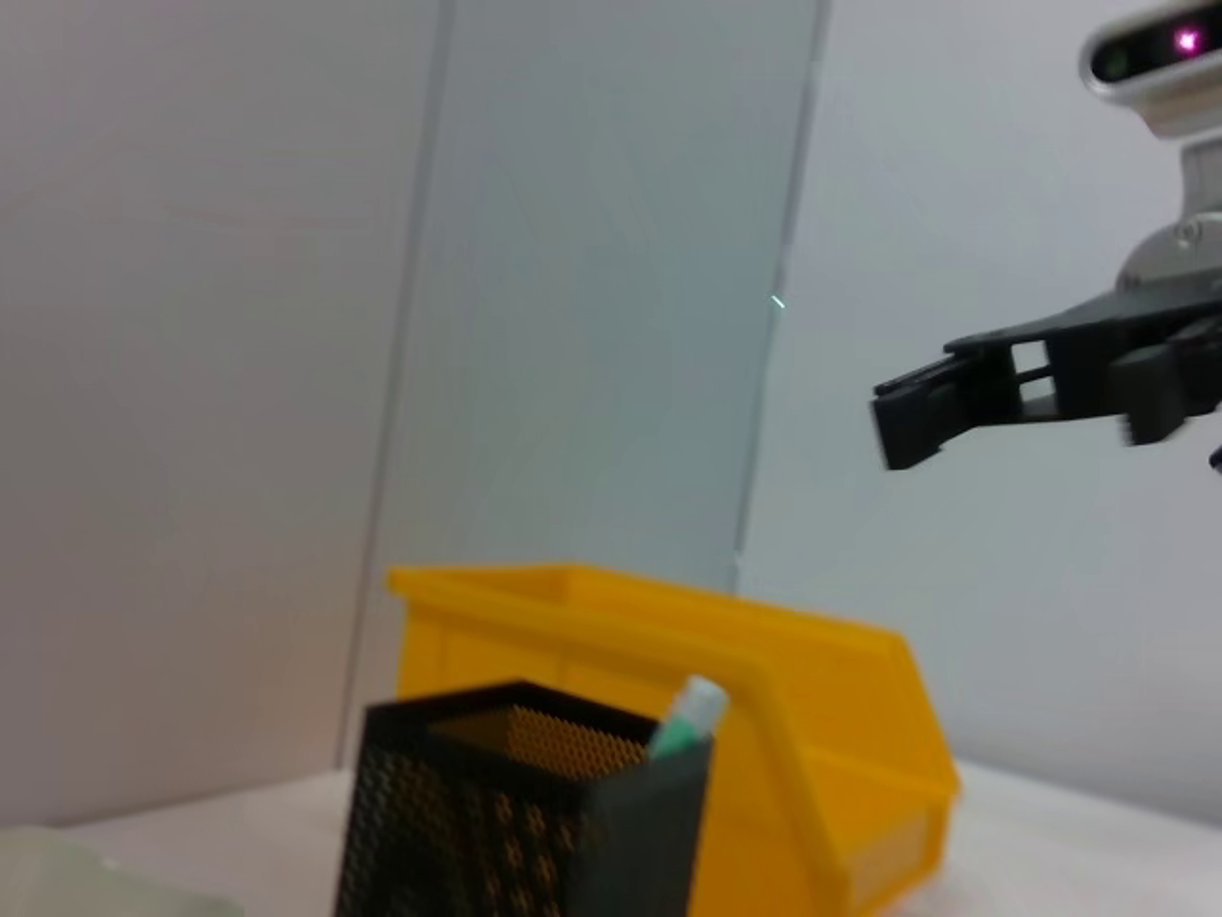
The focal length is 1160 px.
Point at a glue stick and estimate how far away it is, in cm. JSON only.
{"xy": [688, 713], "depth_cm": 32.3}
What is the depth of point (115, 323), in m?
0.476
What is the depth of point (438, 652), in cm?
49.1
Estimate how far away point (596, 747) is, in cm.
35.2
